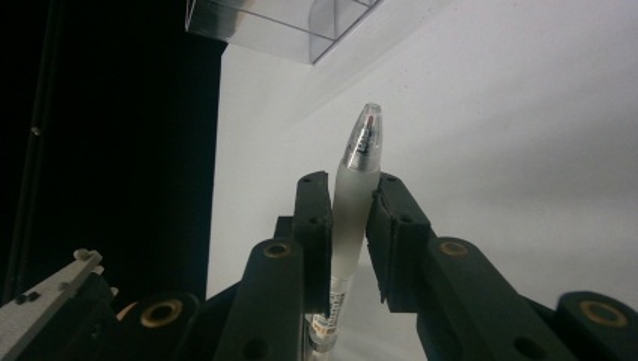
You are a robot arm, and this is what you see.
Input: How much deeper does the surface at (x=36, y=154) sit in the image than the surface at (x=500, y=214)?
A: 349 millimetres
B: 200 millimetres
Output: A
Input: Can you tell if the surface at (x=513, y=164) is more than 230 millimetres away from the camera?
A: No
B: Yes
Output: A
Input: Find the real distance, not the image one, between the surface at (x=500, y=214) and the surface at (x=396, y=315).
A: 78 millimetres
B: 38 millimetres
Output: A
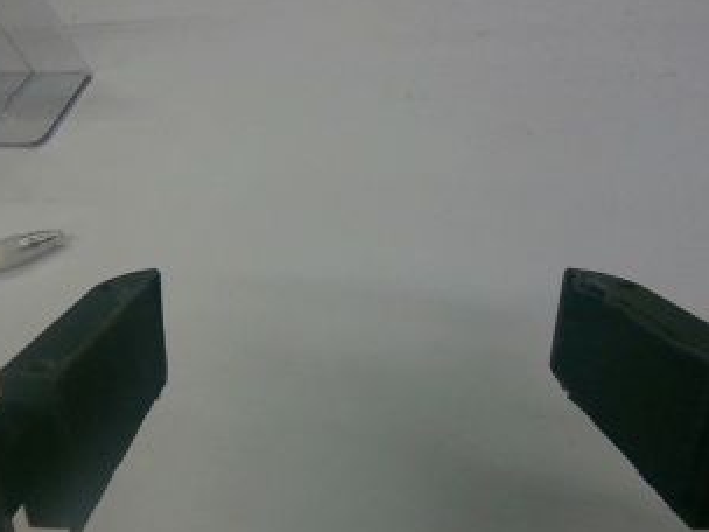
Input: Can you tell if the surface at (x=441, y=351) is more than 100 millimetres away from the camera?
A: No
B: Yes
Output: B
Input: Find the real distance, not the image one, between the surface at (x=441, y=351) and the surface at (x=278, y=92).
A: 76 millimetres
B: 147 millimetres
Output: B
